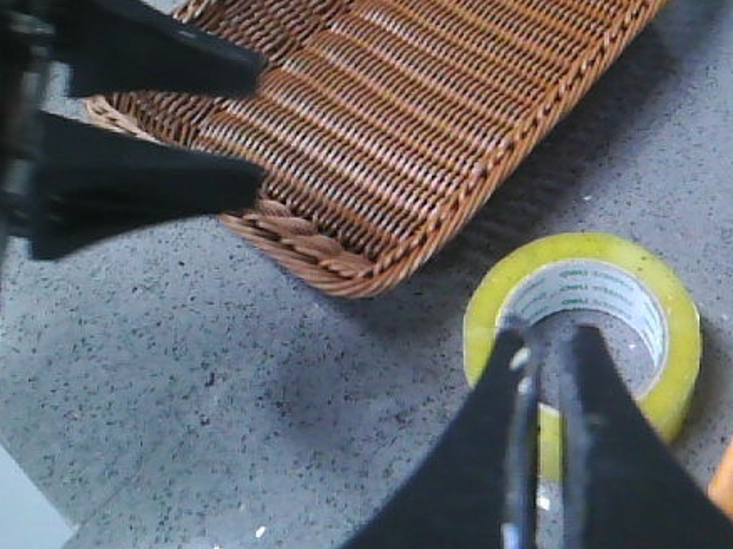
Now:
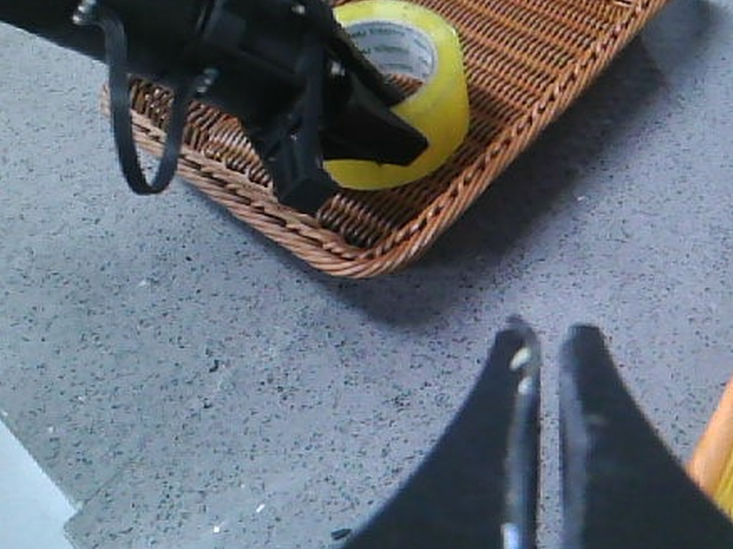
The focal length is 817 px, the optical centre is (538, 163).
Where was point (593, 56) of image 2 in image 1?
[601, 49]
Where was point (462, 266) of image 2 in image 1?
[465, 272]
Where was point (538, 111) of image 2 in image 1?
[543, 111]
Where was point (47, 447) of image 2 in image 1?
[42, 466]
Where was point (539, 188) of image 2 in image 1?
[544, 186]
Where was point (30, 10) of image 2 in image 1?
moved
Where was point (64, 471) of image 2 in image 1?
[60, 491]
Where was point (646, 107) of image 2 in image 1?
[655, 97]
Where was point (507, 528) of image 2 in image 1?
on the gripper
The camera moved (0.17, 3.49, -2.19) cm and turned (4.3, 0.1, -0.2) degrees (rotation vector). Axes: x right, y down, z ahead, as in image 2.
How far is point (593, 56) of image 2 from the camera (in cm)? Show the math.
Match in image 1: (601, 49)
Lens distortion: small
With the camera's turn undone = (601, 49) rotated by (-4.3, -0.1, 0.2) degrees = (599, 111)
Disparity in y = 111 - 56 = 55 px
Pixels from centre = 111 - 163 = -52 px
Depth = (focal length · move down - pixels from centre · move ahead) / disparity = (817 · 3.49 - (-52) · (-2.19)) / 55 = (2851.33 - 113.88) / 55 = 2737.45 / 55 = 49.8 cm
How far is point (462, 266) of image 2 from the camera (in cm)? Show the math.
Match in image 1: (465, 272)
Lens distortion: small
With the camera's turn undone = (465, 272) rotated by (-4.3, -0.1, 0.2) degrees = (462, 335)
Disparity in y = 335 - 266 = 69 px
Pixels from centre = 335 - 163 = 172 px
Depth = (focal length · move down - pixels from centre · move ahead) / disparity = (817 · 3.49 - 172 · (-2.19)) / 69 = (2851.33 - (-376.68)) / 69 = 3228.01 / 69 = 46.8 cm
